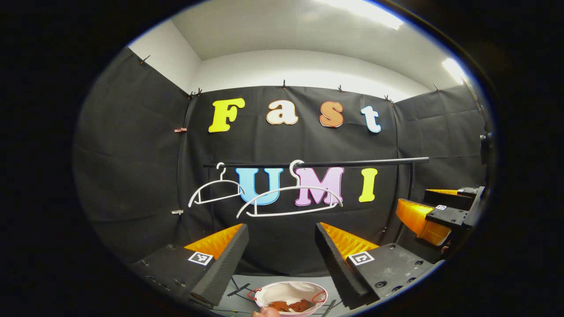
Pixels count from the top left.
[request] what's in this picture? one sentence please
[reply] a fisheye view of a black-curtained space with colorful letters spelling "fast umi", two white hangers on a dark rod, orange and black gripper jaws, and a white bowl with reddish-brown stuff in it at the bottom.
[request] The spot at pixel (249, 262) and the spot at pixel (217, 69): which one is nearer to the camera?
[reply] The spot at pixel (249, 262) is nearer.
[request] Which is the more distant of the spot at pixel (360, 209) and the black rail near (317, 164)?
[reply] The spot at pixel (360, 209) is deeper.
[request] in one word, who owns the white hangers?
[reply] unknown
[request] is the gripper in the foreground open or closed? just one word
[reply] open
